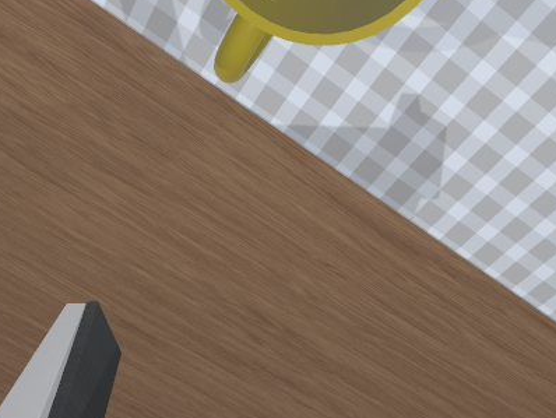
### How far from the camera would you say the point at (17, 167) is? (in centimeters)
About 143.0 centimeters.

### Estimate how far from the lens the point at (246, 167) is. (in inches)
The point at (246, 167) sits about 51.0 inches away.

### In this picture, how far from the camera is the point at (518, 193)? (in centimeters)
Around 27.7 centimeters.

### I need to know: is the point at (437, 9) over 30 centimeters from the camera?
No.

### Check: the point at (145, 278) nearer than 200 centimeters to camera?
Yes.

